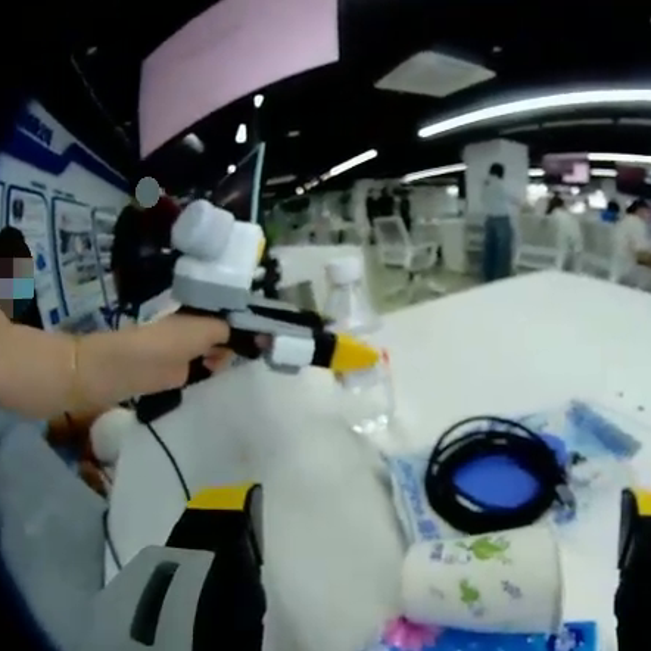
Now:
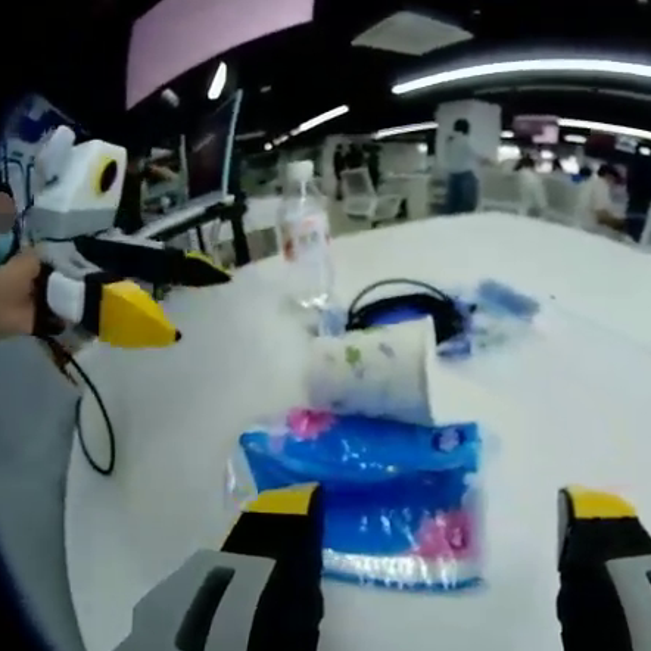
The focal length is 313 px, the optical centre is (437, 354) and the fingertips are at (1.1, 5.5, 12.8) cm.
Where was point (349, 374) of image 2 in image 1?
[465, 612]
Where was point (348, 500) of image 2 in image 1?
out of view
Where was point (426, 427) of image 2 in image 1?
[542, 632]
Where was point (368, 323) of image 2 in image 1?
[454, 481]
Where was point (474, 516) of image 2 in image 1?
out of view
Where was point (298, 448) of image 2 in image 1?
out of view
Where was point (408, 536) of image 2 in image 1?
out of view
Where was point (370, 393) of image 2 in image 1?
[488, 625]
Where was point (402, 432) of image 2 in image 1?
[518, 640]
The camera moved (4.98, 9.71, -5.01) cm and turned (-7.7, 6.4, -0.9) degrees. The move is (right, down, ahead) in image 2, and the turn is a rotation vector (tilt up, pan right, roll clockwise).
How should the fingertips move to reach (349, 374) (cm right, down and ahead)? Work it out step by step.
In image 1: (465, 612)
Lens distortion: too large to triangulate
Estimated depth ≈ 18.0 cm
Right of the camera = (x − centre x) × depth ÷ focal length = (349 − 437) × 18.0 ÷ 313 = -5.1 cm
Down from the camera = (y − centre y) × depth ÷ focal length = (374 − 354) × 18.0 ÷ 313 = 1.2 cm
From the fingertips = (right, down, depth) − fingertips = (-5.1, 1.2, 18.0) − (1.1, 5.5, 12.8) = (-6.2, -4.3, 5.2) cm
If I closed now, would that point be between the fingertips? no
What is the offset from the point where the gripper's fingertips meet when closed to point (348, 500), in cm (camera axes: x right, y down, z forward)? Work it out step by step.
In image 1: out of view, so can't triangulate
Estimated depth ≈ 13.9 cm
Right of the camera ≈ -4.4 cm
Down from the camera ≈ 7.2 cm
From the fingertips = (right, down, depth) − fingertips = (-4.4, 7.2, 13.9) − (1.1, 5.5, 12.8) = (-5.5, 1.7, 1.1) cm
If I closed now, would that point be between the fingertips? no
